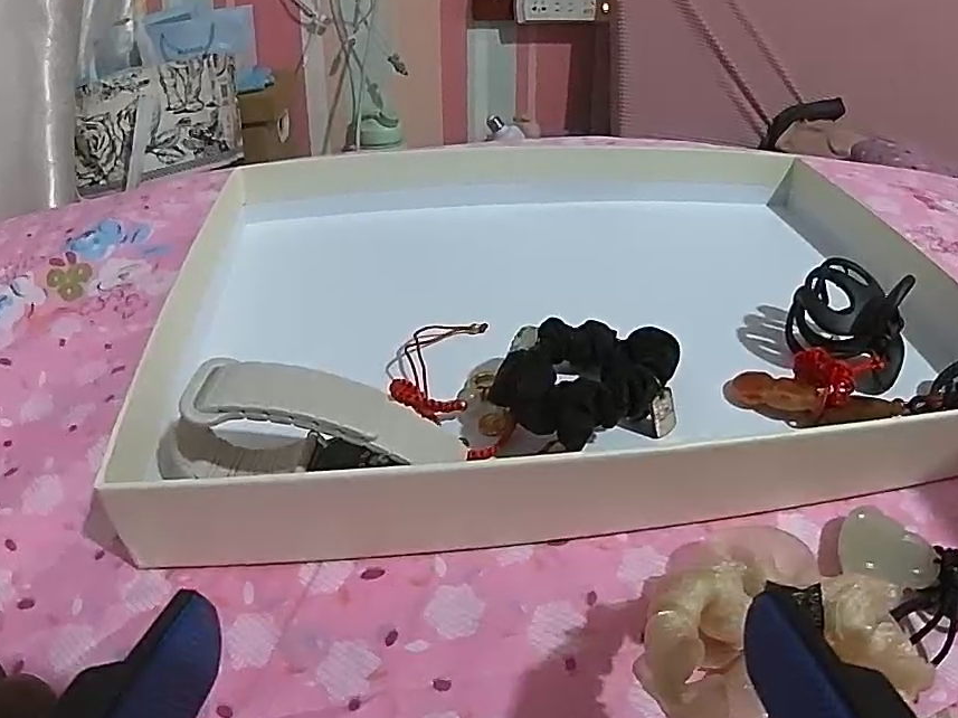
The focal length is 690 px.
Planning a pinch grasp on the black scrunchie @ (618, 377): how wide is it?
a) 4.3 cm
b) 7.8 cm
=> a)
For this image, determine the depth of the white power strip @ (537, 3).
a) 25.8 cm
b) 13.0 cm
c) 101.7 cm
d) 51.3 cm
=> c)
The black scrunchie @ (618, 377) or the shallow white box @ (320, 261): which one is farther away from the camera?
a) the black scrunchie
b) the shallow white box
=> b)
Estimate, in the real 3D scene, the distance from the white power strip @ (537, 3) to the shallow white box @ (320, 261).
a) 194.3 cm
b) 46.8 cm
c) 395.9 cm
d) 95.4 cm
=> d)
